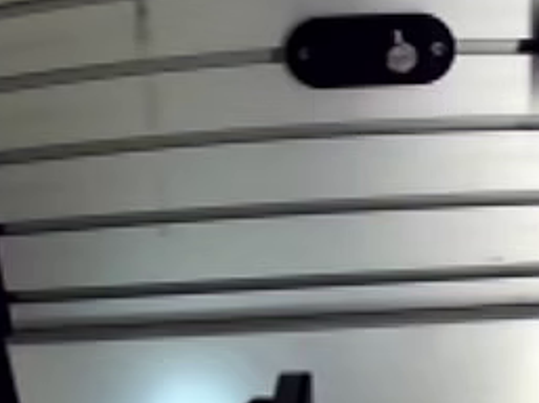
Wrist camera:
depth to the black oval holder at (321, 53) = 0.48 metres
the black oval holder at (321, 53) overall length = 0.11 metres
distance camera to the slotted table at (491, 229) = 0.53 metres
